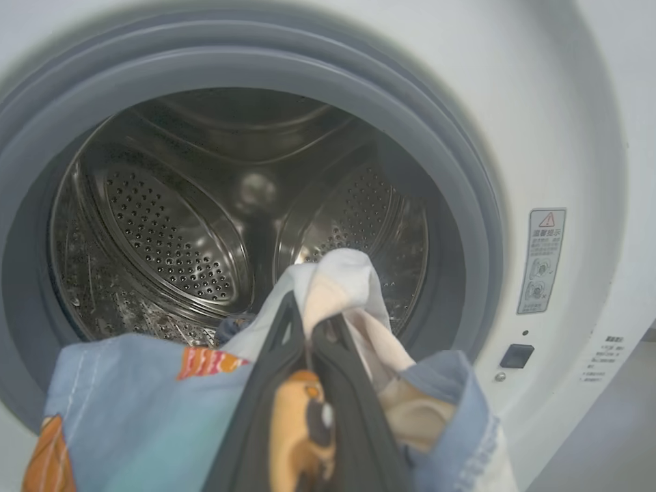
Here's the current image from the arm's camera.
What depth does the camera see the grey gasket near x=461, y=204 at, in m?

Roughly 0.182 metres.

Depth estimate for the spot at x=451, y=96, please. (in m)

0.156 metres.

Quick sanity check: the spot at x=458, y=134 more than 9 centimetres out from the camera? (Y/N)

Y

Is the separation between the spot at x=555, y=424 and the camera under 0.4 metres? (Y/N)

Y

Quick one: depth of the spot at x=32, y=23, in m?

Estimated at 0.112 metres.

